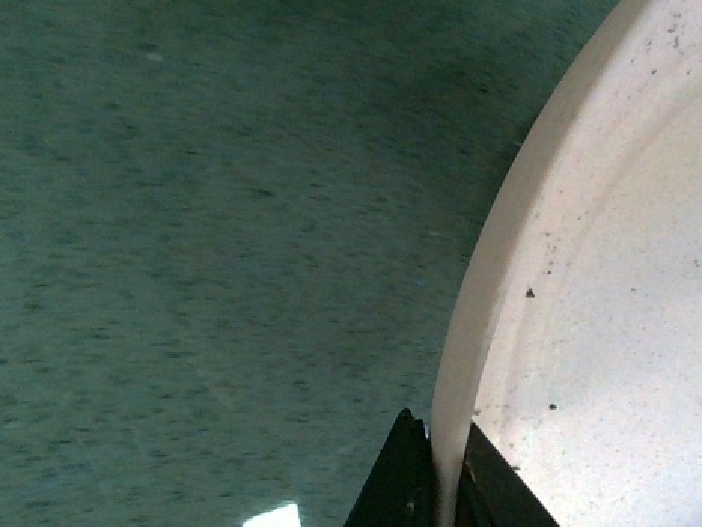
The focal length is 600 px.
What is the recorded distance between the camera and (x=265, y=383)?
23.4cm

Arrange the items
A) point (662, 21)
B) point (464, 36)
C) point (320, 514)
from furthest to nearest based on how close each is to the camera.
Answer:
point (464, 36), point (320, 514), point (662, 21)

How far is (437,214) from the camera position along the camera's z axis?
0.867 feet

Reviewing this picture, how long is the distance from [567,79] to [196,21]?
6.98 inches

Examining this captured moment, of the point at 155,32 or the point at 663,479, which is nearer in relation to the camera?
the point at 663,479

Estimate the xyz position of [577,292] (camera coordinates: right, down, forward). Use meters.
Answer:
(0.042, 0.006, 0.110)

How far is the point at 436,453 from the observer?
85 millimetres

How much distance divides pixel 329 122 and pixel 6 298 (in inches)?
5.20

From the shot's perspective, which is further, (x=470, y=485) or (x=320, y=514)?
(x=320, y=514)

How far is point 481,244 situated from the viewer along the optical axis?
85 millimetres

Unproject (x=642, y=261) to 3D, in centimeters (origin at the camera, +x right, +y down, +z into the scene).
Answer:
(5.7, 0.0, 11.6)

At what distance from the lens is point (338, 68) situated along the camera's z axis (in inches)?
9.70

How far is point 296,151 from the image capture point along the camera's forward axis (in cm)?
23.9

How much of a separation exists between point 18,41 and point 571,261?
0.618 ft

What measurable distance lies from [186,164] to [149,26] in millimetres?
49

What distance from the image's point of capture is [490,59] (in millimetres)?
272

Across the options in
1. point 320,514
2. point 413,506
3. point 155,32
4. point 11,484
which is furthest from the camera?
point 320,514

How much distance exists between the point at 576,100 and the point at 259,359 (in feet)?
0.578

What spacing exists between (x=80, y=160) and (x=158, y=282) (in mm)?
48

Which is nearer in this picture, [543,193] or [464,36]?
[543,193]

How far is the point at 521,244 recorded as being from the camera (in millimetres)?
80

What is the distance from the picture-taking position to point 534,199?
0.080m

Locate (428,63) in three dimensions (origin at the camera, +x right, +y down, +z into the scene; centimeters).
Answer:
(3.3, -8.5, 26.1)
